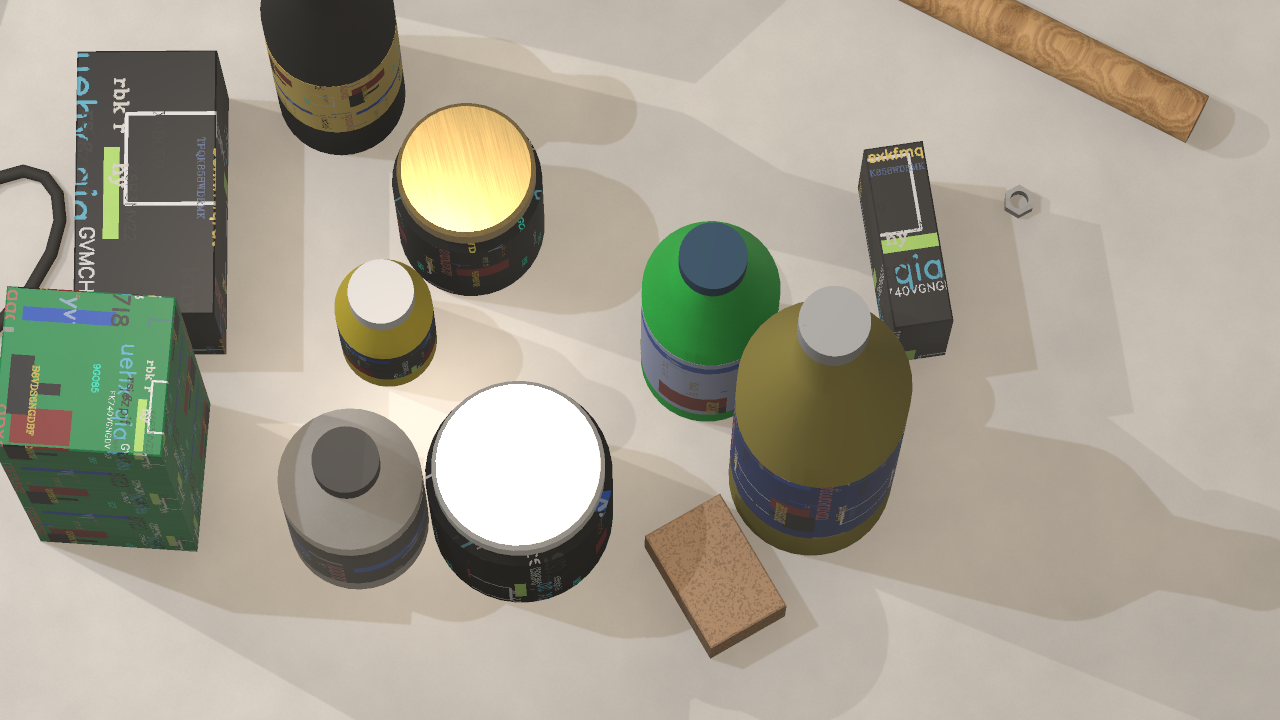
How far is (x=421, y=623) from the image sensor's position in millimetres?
2539

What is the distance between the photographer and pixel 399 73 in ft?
8.339

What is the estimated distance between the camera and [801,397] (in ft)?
7.642

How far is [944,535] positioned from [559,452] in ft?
0.690

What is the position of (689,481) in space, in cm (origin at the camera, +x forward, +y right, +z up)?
(255.5, 2.3, -5.6)

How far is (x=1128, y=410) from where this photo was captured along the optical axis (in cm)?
256.4

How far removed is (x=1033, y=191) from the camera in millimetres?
2588

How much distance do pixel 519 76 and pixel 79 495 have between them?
0.317 m

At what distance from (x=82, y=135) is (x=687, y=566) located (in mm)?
340

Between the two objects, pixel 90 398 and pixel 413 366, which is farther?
pixel 413 366

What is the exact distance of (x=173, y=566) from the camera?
2.545m

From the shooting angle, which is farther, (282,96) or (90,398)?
(282,96)

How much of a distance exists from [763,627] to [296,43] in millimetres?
350

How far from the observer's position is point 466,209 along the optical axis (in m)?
2.475

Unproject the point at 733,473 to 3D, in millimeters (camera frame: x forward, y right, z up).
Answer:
(2505, 43, -52)

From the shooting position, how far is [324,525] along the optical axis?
2445 millimetres

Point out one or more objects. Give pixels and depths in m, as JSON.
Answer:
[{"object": "bottle", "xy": [818, 423], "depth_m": 2.339}, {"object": "box", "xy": [154, 183], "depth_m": 2.505}]
